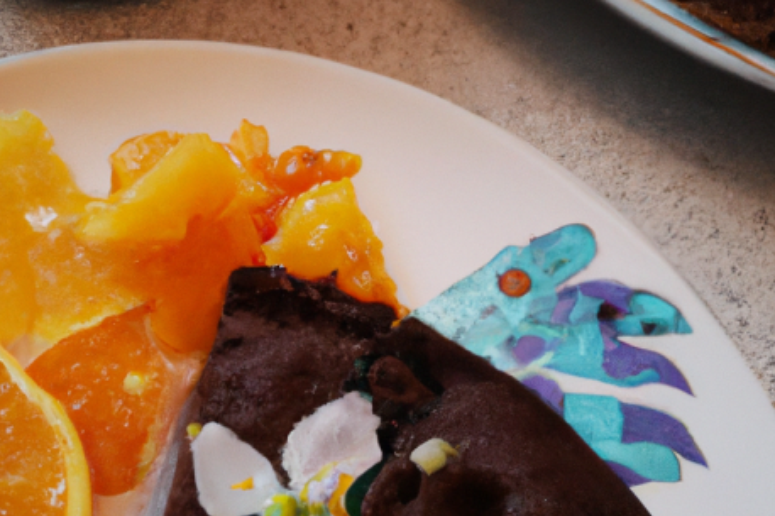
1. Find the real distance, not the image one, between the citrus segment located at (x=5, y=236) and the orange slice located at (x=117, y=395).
4.0 centimeters.
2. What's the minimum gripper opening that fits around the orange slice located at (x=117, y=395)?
3.4 centimeters.
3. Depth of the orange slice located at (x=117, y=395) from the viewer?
20.1 centimeters.
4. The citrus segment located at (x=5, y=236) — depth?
20.7 centimeters.
